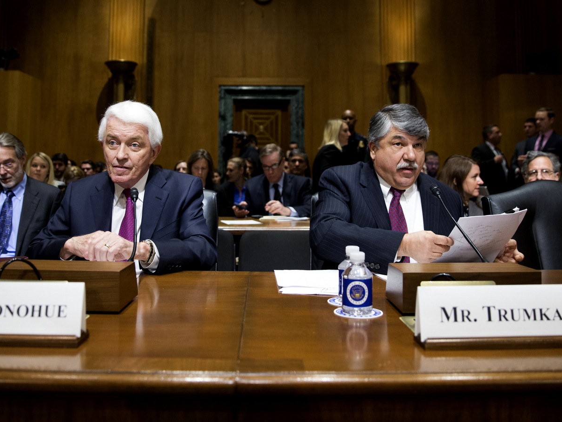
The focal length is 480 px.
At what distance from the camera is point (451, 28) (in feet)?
24.5

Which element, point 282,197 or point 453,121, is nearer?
point 282,197

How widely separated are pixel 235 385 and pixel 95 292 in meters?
0.49

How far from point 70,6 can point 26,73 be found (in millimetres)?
1242

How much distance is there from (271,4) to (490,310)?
727cm

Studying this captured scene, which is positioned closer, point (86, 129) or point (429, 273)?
point (429, 273)

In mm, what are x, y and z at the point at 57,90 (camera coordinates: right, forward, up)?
(-3406, 7154, 1837)

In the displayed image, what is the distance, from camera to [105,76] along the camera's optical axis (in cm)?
725

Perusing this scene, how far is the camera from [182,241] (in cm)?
159

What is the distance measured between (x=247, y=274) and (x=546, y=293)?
87 centimetres

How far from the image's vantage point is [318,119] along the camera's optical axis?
7415 mm

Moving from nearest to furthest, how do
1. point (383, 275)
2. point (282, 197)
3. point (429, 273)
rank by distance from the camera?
point (429, 273), point (383, 275), point (282, 197)

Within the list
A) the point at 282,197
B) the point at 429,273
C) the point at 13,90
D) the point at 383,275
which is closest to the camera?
the point at 429,273

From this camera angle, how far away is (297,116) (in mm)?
7401

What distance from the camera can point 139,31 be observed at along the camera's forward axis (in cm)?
697

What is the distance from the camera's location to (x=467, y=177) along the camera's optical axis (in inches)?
126

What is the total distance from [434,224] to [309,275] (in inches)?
24.4

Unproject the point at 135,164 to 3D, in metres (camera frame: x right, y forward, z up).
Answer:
(-0.53, 1.74, 0.17)

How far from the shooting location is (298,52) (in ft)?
24.1

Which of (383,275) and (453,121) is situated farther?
(453,121)

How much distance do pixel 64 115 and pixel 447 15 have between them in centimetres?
605

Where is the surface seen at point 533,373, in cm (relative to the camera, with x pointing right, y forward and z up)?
(37, 73, -24)

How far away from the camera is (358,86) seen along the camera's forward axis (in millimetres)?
7399
